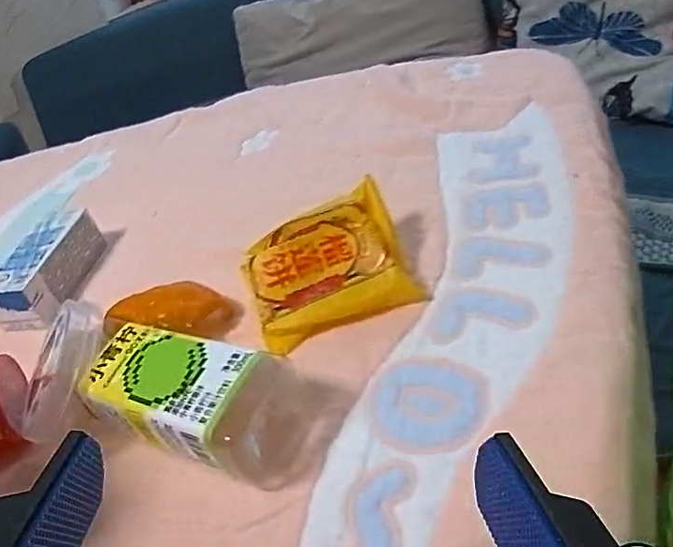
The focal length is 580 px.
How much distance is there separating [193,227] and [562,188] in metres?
0.28

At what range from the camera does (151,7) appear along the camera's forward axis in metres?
1.43

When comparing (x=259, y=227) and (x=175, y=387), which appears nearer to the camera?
(x=175, y=387)

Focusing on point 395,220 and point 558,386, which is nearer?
point 558,386

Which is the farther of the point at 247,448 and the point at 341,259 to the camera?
the point at 341,259

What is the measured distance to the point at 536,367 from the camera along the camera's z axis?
26.1cm

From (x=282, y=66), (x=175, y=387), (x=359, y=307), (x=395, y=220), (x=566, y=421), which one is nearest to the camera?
(x=566, y=421)

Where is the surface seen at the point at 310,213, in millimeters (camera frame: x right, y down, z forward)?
(-16, -36, 347)

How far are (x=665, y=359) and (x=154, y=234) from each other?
54.8 centimetres

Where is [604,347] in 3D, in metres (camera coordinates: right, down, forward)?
(0.129, 0.035, 0.255)

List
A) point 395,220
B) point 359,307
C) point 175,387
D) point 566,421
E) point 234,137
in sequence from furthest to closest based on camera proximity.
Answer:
1. point 234,137
2. point 395,220
3. point 359,307
4. point 175,387
5. point 566,421

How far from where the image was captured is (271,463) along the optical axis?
0.829 ft

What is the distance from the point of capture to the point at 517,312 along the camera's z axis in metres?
0.29

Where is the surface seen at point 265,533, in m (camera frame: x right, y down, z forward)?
(-0.030, 0.114, 0.234)

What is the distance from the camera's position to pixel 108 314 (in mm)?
344

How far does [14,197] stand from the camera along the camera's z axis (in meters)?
0.69

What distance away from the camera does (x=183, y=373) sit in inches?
10.28

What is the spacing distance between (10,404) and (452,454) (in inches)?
9.75

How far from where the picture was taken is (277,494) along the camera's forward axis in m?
0.25

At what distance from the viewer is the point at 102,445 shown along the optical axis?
0.30 m

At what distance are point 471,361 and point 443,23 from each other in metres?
1.03

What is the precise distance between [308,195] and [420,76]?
0.20 metres

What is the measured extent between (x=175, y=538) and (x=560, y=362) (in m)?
0.20
